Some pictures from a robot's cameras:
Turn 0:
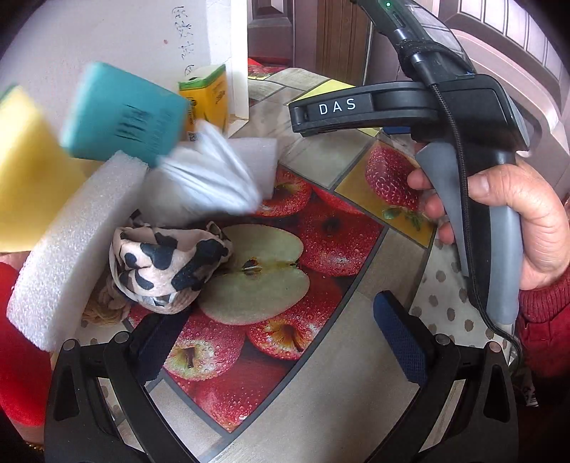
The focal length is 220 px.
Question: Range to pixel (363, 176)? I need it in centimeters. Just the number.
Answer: 16.5

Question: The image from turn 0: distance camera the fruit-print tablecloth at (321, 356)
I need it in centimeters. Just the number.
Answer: 9.5

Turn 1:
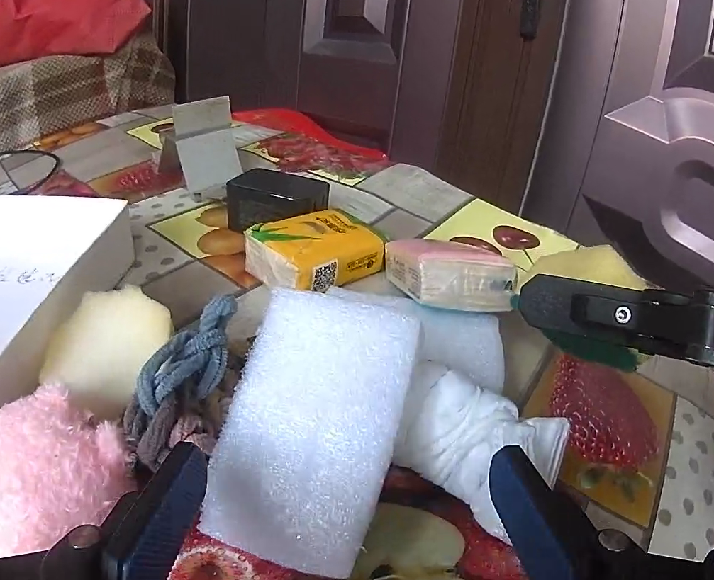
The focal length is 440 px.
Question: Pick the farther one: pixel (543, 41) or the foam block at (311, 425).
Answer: pixel (543, 41)

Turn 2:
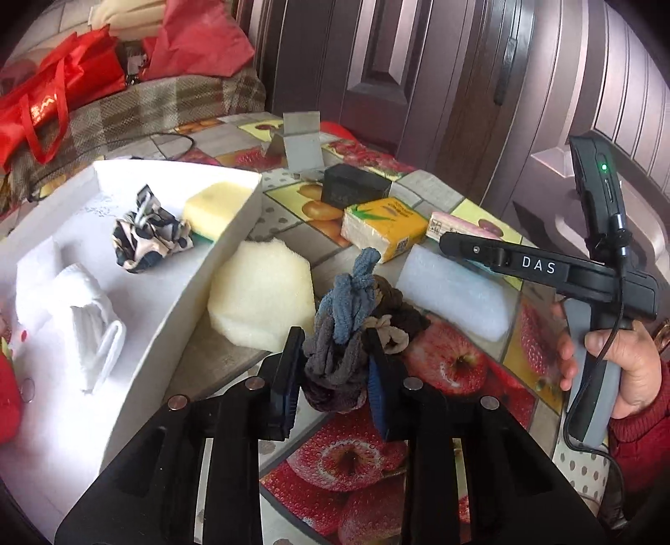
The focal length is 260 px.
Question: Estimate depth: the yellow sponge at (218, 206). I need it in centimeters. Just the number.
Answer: 17.3

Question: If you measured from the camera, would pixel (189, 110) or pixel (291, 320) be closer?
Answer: pixel (291, 320)

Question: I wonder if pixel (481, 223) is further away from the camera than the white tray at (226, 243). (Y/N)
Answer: Y

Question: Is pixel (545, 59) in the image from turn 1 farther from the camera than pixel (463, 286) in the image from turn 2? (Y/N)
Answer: Y

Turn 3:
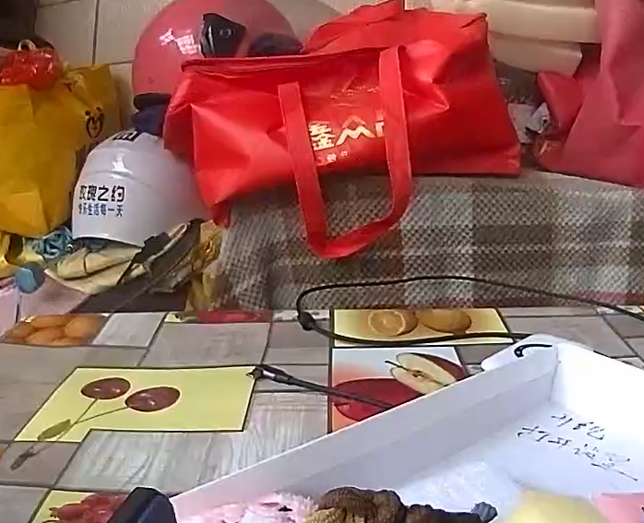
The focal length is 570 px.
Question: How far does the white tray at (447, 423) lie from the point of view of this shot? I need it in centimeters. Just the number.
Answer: 27.5

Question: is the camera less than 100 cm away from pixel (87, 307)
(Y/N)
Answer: Y

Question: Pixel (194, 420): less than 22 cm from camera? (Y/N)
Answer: N

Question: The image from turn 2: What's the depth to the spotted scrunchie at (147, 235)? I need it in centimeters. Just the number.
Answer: 13.9

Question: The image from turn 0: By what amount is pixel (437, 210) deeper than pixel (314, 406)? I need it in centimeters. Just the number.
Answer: 3.2

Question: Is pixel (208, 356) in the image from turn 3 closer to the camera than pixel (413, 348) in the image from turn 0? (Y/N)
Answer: N

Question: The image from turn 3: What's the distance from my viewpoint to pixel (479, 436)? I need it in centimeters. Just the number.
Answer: 28.6

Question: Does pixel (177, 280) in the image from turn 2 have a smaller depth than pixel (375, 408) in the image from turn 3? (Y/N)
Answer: Y

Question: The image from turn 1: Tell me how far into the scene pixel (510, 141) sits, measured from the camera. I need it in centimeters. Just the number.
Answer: 45.7

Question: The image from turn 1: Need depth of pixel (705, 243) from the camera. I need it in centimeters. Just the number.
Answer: 43.8

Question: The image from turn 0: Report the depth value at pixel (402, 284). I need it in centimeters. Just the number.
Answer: 11.5

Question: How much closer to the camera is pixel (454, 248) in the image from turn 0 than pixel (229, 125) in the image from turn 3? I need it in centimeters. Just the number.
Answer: 49.6

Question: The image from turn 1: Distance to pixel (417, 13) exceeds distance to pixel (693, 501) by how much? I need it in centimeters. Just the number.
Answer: 42.0

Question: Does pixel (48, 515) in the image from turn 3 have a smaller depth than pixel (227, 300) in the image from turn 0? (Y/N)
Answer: N

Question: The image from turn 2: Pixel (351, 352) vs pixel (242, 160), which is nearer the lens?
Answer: pixel (351, 352)

